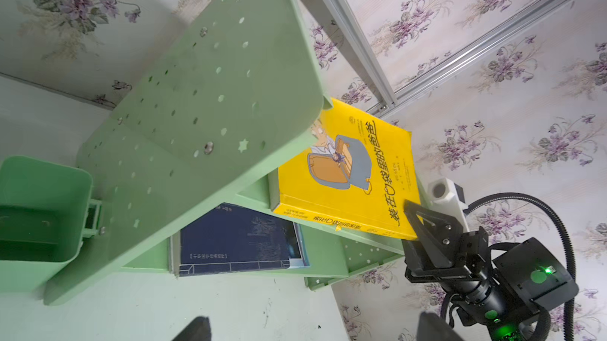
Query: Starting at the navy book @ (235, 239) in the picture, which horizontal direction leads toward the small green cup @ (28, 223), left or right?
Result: Left.
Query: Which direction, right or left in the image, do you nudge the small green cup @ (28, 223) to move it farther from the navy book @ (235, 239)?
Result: Left.
